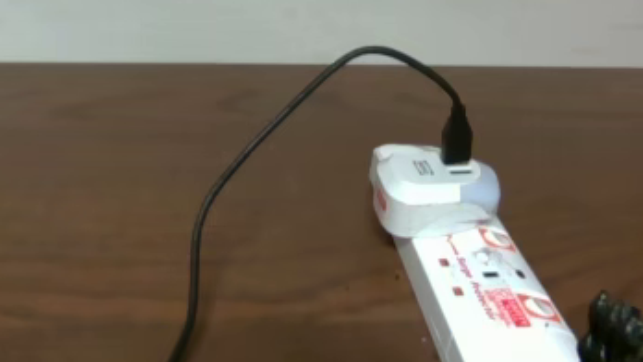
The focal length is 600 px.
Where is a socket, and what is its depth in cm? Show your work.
Location: (479, 296)
Endpoints: (433, 341), (548, 295)
Size in the image = √((548 - 433)² + (341 - 295)²) = 124 px
Real size ≈ 6.7 cm
Depth = focal length · real size / size in the image = 600 · 6.7 / 124 = 32.4 cm
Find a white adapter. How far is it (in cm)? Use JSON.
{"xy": [425, 181], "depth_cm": 34.4}
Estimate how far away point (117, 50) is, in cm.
61.1
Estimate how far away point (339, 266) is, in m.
0.37
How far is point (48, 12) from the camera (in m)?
0.58
